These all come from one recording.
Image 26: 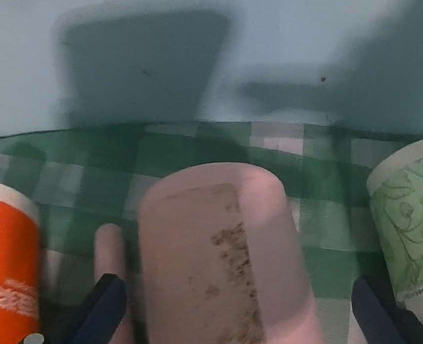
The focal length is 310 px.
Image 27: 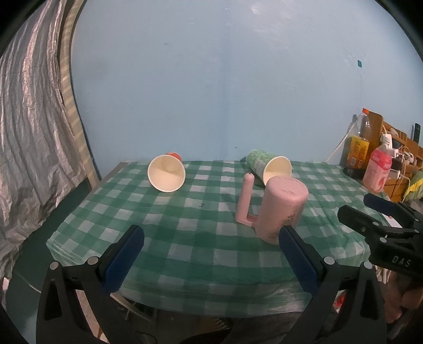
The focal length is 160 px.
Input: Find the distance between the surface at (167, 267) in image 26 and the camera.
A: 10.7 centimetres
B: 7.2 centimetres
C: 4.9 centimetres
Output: A
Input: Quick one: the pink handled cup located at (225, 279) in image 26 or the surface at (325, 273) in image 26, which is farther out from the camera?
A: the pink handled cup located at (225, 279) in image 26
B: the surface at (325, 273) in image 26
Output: B
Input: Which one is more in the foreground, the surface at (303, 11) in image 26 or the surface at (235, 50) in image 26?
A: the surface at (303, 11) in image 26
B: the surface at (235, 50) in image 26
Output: A
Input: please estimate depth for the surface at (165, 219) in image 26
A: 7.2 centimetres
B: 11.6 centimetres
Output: B
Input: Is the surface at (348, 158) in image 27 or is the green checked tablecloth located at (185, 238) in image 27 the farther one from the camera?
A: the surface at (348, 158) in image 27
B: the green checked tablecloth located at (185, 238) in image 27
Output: A
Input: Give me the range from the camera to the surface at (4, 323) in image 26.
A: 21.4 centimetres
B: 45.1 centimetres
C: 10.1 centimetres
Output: C
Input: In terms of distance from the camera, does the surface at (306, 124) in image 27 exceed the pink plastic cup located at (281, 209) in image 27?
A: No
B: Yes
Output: B
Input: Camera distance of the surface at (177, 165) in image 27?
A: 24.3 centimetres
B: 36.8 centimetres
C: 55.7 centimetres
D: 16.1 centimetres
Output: B
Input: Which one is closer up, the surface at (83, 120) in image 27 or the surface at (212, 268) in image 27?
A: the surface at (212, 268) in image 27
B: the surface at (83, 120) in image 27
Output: A
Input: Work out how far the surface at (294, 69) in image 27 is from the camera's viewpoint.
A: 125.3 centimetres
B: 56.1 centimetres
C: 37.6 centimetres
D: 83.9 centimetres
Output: C
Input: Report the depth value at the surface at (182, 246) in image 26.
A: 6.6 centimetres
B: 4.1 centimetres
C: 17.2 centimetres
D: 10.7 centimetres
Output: D
